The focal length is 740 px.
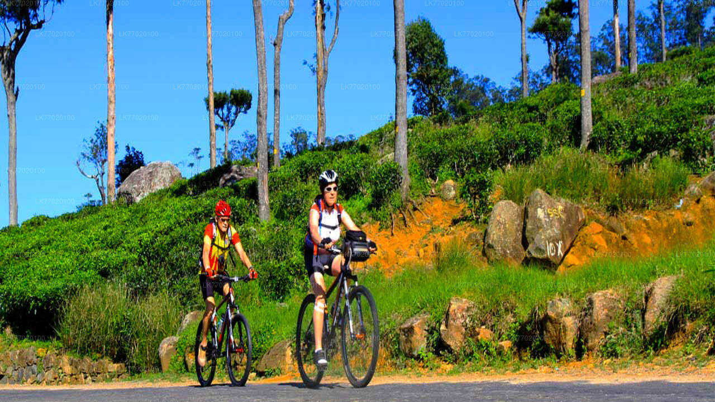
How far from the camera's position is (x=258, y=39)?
2291 cm

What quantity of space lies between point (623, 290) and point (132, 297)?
11996 millimetres

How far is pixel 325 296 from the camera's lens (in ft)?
27.8

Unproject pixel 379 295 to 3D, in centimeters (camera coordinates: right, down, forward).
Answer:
(41, 174, 1363)

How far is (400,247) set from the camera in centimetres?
1753

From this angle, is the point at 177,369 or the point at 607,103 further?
the point at 607,103

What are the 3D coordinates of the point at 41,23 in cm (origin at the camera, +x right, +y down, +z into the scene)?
(-1675, -943, 3903)

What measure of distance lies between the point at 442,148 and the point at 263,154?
5.43 metres

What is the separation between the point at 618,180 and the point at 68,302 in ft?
44.0

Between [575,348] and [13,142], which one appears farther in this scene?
[13,142]

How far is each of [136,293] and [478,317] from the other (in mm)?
10087

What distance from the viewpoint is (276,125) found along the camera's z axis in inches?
1400

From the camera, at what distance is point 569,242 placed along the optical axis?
49.1ft

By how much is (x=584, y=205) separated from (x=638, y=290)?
20.9 ft

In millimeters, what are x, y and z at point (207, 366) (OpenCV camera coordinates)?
(-2116, 2336, 10383)

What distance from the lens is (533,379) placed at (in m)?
8.47

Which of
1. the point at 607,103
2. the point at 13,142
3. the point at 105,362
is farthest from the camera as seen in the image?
the point at 13,142

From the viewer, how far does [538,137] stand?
1948 centimetres

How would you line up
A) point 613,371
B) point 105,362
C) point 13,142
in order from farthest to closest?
1. point 13,142
2. point 105,362
3. point 613,371

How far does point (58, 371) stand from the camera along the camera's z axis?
1791 cm

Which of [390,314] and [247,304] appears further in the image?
[247,304]

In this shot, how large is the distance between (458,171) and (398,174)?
74.5 inches

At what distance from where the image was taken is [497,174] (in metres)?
18.3
